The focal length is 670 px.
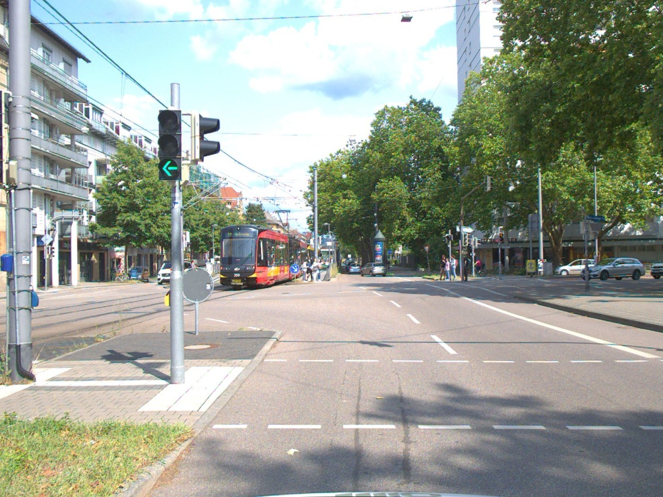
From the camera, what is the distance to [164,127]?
7.90 meters

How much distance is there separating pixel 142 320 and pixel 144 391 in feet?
34.7

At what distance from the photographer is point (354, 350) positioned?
11.4m

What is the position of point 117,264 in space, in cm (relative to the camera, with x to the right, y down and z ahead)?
(-2544, 182, 8023)

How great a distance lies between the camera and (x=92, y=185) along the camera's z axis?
72.4 meters

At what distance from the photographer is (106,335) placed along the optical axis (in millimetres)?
14558

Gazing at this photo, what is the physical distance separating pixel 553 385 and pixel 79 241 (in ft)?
217

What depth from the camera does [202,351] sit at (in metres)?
11.1

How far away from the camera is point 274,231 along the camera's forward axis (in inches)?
1825

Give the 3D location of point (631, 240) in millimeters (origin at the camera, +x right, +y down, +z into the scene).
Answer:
(35109, -873, 77154)

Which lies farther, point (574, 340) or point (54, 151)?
point (54, 151)

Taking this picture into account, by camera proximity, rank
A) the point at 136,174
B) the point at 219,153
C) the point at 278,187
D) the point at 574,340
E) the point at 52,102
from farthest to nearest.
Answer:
the point at 136,174
the point at 52,102
the point at 278,187
the point at 574,340
the point at 219,153

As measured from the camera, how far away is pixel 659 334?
13.6 metres

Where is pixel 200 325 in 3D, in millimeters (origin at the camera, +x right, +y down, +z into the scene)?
(-3162, 1786, 16322)

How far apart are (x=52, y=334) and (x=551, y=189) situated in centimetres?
4881

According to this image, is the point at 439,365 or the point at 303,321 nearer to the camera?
the point at 439,365

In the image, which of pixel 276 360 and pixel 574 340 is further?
pixel 574 340

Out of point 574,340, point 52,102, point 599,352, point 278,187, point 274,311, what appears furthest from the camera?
point 52,102

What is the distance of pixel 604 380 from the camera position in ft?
27.3

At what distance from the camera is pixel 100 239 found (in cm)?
7301

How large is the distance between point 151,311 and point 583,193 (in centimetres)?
4365

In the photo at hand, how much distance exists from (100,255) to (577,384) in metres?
72.8

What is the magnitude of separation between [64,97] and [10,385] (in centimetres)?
5325
